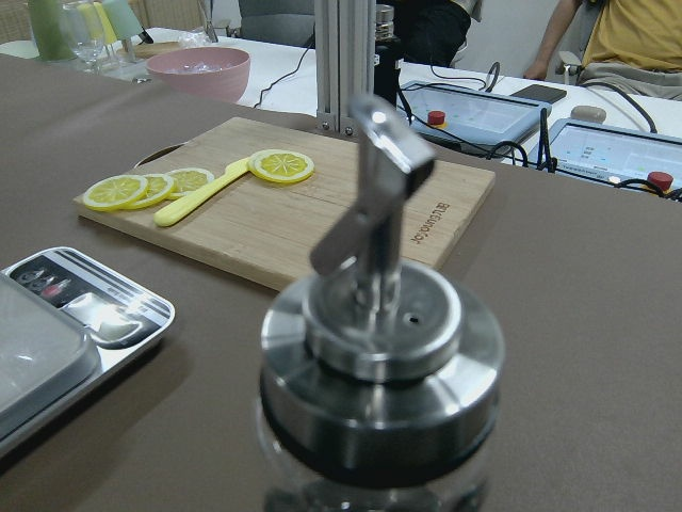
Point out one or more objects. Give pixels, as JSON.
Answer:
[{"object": "pink bowl", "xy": [198, 74]}]

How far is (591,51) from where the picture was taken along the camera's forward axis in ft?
5.796

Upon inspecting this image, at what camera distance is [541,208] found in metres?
0.461

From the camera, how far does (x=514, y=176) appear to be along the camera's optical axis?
1.686ft

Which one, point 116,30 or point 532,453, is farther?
point 116,30

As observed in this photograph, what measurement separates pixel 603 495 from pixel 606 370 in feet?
0.283

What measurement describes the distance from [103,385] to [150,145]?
14.46 inches

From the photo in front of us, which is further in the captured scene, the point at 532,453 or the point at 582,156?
the point at 582,156

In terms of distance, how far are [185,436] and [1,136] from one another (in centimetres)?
55.1

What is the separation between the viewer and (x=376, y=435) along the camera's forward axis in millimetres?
87

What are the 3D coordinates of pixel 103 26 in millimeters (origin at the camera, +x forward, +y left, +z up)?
(1112, 539, 516)

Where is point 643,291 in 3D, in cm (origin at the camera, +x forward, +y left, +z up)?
(36.3, -22.2, -2.8)

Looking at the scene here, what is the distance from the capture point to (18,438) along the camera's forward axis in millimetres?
247

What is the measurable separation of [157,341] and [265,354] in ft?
0.824

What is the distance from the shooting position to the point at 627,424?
10.74 inches

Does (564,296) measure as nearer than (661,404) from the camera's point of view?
No

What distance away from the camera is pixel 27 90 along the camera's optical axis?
2.520 feet

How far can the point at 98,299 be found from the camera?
0.330m
